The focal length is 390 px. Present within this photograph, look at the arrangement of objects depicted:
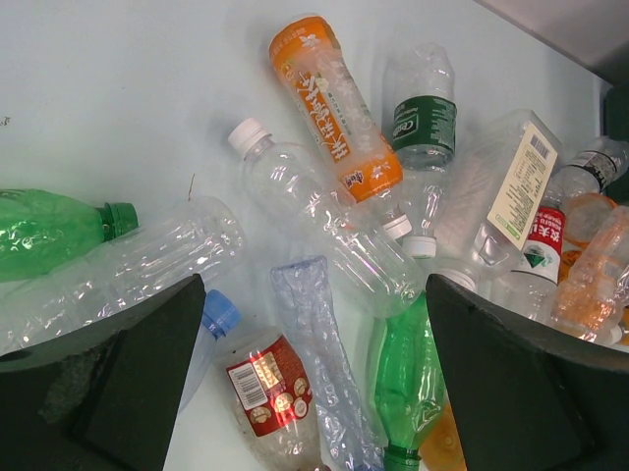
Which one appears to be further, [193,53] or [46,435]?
[193,53]

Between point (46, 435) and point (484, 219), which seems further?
point (484, 219)

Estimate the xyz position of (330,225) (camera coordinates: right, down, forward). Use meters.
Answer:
(0.011, -0.011, 0.324)

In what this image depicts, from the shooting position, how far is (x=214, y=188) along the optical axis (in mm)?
335

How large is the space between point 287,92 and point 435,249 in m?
0.214

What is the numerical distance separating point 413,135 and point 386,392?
243mm

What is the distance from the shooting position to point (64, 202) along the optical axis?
0.262 m

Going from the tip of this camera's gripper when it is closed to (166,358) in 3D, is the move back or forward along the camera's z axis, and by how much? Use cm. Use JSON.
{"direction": "back", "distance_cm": 3.3}

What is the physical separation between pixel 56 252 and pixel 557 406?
285mm

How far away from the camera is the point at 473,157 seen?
406 millimetres

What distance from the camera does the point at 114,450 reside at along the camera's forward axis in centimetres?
8.9

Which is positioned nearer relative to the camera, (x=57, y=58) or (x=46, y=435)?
(x=46, y=435)

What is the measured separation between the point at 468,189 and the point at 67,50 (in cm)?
37.3

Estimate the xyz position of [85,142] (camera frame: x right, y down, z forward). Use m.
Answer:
(-0.182, -0.075, 0.299)

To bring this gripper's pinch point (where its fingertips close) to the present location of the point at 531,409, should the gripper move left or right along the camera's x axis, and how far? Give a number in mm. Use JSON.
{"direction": "right", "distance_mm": 43}

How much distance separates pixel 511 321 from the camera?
0.094 meters

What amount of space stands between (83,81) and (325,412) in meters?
0.330

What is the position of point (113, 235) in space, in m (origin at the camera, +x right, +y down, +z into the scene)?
(-0.146, -0.002, 0.273)

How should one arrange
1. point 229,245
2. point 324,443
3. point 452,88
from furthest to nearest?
point 452,88 > point 324,443 > point 229,245

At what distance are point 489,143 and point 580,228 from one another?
156 millimetres

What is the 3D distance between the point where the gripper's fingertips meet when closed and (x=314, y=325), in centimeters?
16.4

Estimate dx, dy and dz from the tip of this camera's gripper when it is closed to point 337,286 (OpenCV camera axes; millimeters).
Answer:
(21, 27, 216)

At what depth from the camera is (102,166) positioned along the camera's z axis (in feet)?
0.988

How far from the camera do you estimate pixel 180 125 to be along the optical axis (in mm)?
333

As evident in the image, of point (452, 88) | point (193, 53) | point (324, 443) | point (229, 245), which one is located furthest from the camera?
point (452, 88)

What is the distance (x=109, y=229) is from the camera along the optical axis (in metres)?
0.272

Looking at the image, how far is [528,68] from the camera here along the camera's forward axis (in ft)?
1.843
